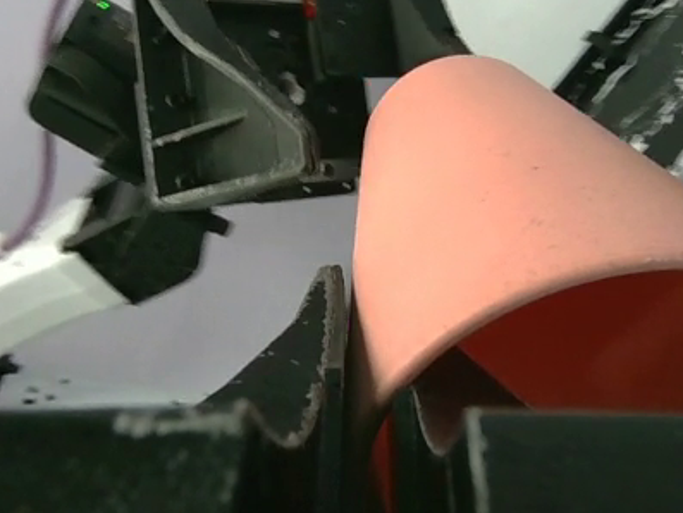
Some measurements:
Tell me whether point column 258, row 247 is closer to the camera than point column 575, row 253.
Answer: No
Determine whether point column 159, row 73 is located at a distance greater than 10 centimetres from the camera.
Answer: Yes
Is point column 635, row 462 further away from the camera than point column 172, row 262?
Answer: No
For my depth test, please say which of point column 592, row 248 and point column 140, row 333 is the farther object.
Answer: point column 140, row 333
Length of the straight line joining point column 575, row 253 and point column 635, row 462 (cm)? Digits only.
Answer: 5.1
